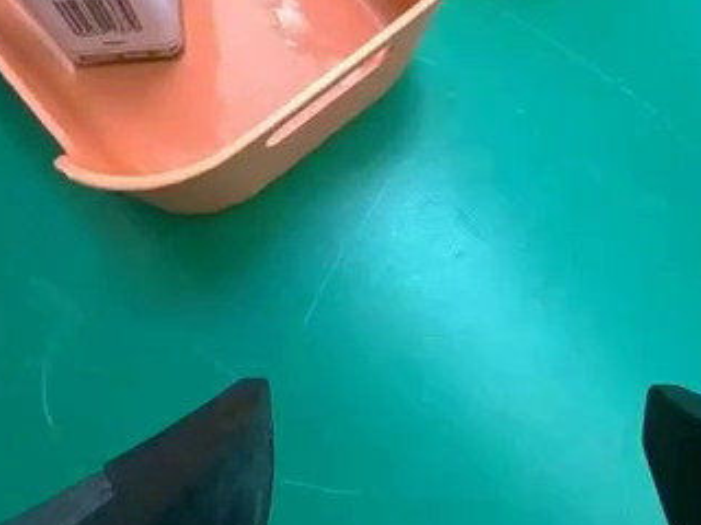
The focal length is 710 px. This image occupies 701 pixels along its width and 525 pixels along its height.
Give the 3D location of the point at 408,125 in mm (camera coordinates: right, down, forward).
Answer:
(23, -52, 274)

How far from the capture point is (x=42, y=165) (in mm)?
270

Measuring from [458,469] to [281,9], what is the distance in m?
0.186

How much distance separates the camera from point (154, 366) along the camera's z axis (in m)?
0.256

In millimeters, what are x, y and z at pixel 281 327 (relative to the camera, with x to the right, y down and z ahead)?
(-24, 23, 258)

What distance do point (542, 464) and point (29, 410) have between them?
0.181 metres

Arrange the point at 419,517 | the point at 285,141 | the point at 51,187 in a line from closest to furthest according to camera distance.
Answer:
the point at 285,141, the point at 419,517, the point at 51,187

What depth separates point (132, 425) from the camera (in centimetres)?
25.2

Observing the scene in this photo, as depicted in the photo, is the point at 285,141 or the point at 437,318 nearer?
the point at 285,141

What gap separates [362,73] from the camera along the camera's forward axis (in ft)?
0.722

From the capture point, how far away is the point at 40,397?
0.832 ft

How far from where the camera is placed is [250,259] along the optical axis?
26.3 centimetres

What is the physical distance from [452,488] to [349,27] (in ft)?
0.580

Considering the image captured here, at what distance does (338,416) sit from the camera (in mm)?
252

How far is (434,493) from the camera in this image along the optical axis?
247 mm

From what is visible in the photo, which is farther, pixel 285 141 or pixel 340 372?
pixel 340 372

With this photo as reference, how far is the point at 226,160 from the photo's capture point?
188 mm

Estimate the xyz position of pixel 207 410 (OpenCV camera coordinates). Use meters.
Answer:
(-0.019, 0.019, 0.094)

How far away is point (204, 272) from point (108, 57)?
0.282ft

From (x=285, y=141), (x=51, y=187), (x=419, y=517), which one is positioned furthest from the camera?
(x=51, y=187)

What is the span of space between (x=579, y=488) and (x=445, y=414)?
55 mm

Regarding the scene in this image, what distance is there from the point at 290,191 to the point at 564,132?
108 mm

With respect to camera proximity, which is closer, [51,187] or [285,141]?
[285,141]
